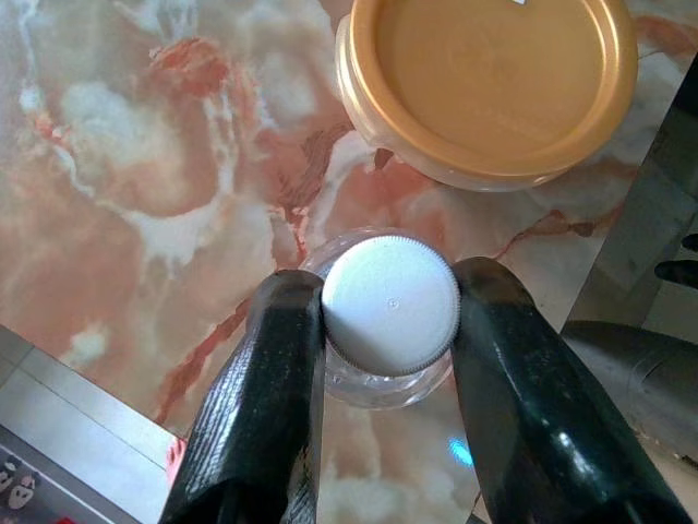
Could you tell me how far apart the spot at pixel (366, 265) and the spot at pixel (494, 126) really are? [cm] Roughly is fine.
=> 13
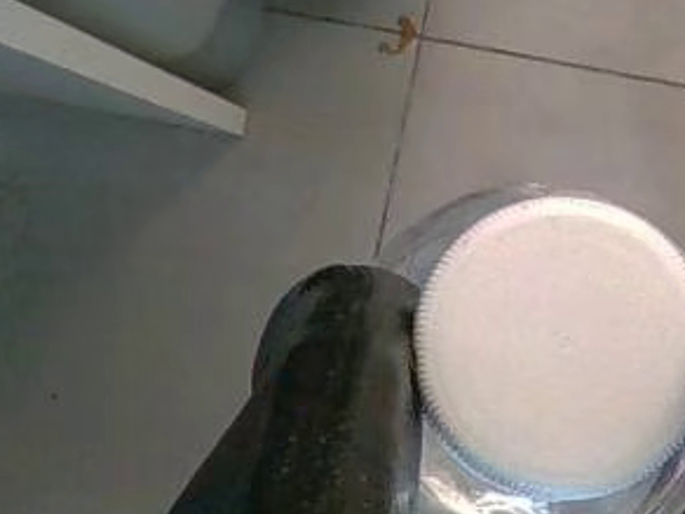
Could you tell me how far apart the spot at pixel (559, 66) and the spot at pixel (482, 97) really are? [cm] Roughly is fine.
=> 5
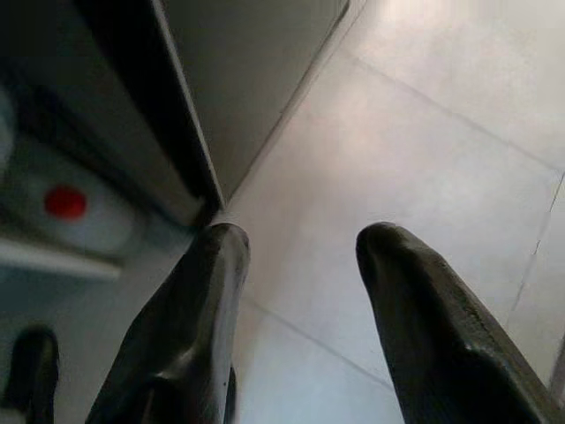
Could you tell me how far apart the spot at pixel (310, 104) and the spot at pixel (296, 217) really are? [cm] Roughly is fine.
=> 25
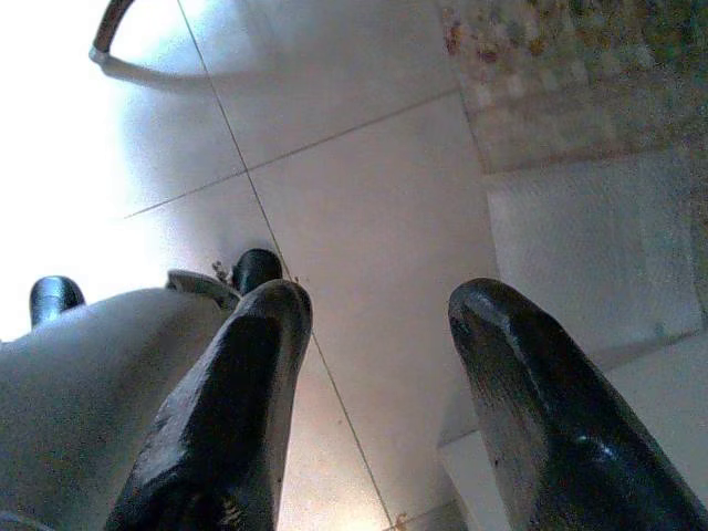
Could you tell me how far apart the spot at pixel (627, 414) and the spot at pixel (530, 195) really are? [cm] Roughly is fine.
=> 66
